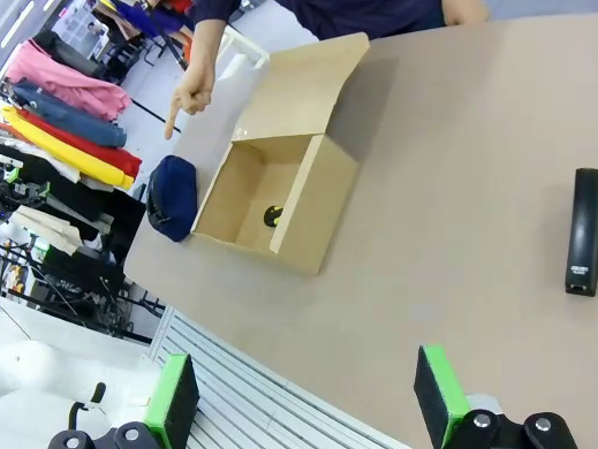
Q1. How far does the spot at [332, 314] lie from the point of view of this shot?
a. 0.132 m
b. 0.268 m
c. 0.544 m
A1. c

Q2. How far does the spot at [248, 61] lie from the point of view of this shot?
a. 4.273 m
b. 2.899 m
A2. b

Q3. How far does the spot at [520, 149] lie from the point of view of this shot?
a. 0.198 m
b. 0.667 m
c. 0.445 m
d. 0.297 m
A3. c

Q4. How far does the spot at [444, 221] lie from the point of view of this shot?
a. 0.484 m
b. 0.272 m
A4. a

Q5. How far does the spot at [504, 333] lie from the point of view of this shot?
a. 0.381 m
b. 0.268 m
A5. a

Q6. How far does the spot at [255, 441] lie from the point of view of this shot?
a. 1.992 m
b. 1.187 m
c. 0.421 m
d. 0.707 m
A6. d

